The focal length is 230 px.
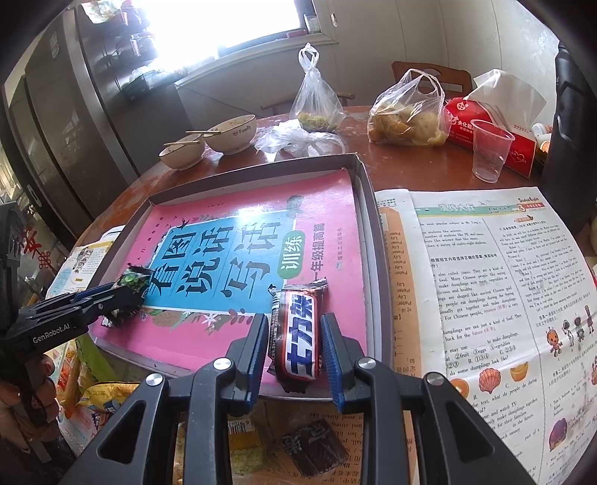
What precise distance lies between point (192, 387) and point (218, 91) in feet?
4.684

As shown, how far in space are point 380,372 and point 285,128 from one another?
1.133ft

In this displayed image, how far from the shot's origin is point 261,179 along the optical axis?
269 mm

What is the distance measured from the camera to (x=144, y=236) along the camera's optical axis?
0.270 m

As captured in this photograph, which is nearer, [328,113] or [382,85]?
[328,113]

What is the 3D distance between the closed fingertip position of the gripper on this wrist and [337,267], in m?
0.063

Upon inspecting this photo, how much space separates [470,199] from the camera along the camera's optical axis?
0.206 meters

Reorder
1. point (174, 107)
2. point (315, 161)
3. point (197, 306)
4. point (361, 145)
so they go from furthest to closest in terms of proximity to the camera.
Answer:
point (174, 107) > point (361, 145) > point (315, 161) > point (197, 306)

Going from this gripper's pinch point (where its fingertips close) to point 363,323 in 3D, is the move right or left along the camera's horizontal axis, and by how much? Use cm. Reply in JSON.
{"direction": "right", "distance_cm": 4.2}

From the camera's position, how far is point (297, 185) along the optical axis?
25.5cm

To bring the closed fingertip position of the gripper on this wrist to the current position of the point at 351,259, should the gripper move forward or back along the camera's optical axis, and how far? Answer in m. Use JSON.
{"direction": "forward", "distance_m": 0.046}

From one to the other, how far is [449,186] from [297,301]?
250 mm

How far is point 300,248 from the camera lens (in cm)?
19.6

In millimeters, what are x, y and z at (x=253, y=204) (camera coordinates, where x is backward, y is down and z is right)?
(-253, -64, -48)

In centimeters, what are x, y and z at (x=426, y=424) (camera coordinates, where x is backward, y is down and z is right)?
(-5.1, 5.2, 4.2)

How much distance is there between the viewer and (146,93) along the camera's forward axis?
2.087ft

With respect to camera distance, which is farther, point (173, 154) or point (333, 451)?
point (173, 154)

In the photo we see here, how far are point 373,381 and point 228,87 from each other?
1.423m

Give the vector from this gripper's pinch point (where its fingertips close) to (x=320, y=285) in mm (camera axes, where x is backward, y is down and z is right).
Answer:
(-36, -19, 16)

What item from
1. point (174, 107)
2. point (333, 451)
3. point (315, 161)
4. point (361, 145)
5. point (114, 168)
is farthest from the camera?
point (174, 107)

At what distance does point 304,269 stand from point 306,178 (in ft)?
0.424

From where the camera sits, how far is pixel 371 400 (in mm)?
59

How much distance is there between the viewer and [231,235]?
0.747 ft

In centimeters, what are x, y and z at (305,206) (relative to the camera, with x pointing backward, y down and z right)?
(-22.8, -5.6, 0.9)

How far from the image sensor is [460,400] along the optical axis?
50 mm

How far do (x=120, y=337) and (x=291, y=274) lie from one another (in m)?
0.188

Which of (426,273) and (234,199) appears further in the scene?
(234,199)
